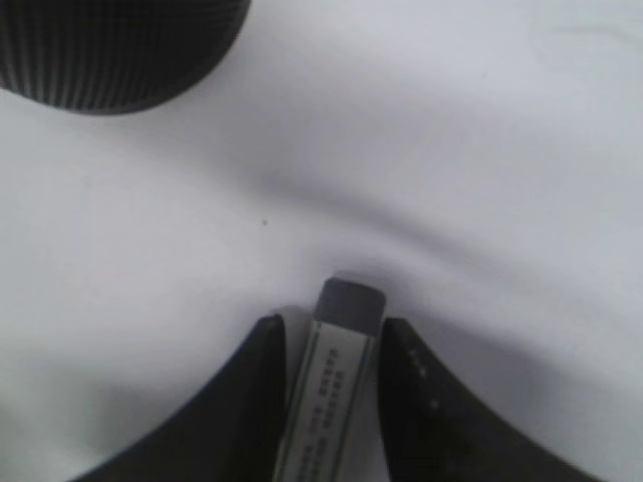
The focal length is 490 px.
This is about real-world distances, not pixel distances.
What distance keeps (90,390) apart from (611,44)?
155 mm

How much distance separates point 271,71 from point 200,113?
0.067 feet

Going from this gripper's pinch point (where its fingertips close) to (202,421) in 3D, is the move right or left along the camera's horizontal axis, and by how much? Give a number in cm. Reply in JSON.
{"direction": "left", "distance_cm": 2.1}

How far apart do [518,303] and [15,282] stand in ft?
0.410

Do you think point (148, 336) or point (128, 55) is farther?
point (148, 336)

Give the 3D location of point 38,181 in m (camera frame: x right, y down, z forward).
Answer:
(-0.070, -0.010, 0.123)

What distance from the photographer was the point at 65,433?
0.406 feet

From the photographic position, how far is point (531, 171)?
0.124 metres

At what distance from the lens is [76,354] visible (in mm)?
123

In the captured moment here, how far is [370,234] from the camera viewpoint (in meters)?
0.124

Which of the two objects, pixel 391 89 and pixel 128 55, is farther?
pixel 391 89

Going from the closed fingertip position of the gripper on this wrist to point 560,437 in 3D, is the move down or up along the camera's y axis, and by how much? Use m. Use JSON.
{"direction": "down", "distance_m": 0.019}

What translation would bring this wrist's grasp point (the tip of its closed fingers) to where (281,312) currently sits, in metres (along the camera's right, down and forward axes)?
(-0.013, -0.013, 0.004)

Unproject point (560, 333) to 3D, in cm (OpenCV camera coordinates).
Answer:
(6.0, 2.8, 12.5)

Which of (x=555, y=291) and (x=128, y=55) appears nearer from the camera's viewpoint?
(x=128, y=55)

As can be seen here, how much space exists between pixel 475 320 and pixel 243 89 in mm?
82

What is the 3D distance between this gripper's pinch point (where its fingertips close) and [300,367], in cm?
0.9

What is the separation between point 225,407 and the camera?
80 mm

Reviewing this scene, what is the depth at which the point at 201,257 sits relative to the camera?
123mm

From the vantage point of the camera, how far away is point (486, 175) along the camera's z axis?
124mm

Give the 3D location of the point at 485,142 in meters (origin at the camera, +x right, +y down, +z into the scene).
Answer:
(0.041, -0.020, 0.124)

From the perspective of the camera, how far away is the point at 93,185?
12.3cm

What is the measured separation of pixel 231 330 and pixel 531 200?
3.22 inches

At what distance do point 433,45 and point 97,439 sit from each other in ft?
0.421

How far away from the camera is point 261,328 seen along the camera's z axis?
0.362 feet
